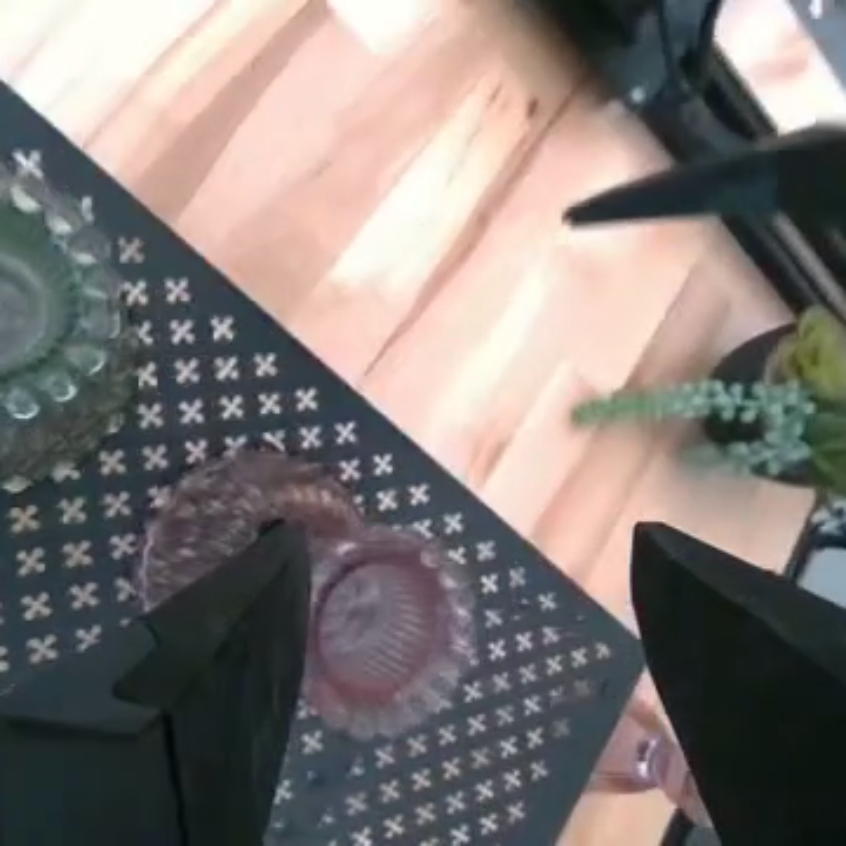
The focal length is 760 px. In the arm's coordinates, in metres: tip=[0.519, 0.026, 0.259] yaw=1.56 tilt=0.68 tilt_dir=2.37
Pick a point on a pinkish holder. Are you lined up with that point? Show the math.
Pinkish holder: at (358, 609)
Where the gripper would land, going straight down: (359, 554)
Offset right in the image: about 0.000 m
Offset up in the image: about -0.011 m
Image right, in the arm's axes = (cos(yaw), sin(yaw)) = (cos(1.56), sin(1.56)) = (0.011, 1.000)
Image up, in the arm's axes = (-sin(yaw), cos(yaw)) = (-1.000, 0.011)
Move = offset right * image right + offset up * image up = 0.000 * (0.011, 1.000) + (-0.011) * (-1.000, 0.011) = (0.011, 0.000) m
Target = tip + move = (0.519, 0.026) + (0.011, 0.000) = (0.530, 0.026) m
Distance to move = sqrt(0.011^2 + 0.000^2) = 0.011 m
Lined up (within 0.02 m)? 0.011 < 0.02, so yes
